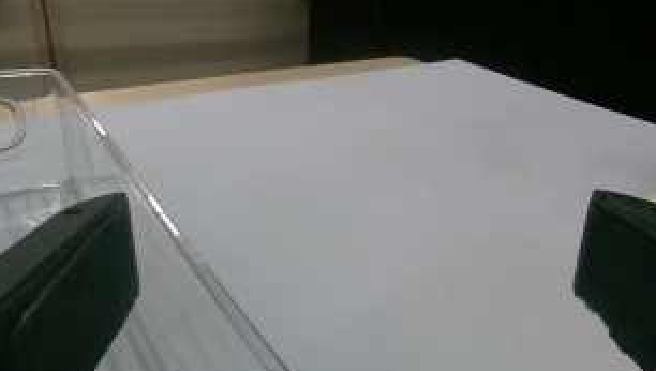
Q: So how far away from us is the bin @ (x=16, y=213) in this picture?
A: Looks like 25.6 centimeters.
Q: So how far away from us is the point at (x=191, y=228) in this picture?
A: Looks like 26.7 centimeters.
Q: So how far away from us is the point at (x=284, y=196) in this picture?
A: Looks like 31.0 centimeters.
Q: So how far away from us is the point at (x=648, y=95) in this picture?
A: Looks like 83.0 centimeters.
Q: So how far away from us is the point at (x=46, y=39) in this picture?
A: Looks like 129.8 centimeters.
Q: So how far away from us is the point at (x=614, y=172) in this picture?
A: Looks like 40.8 centimeters.
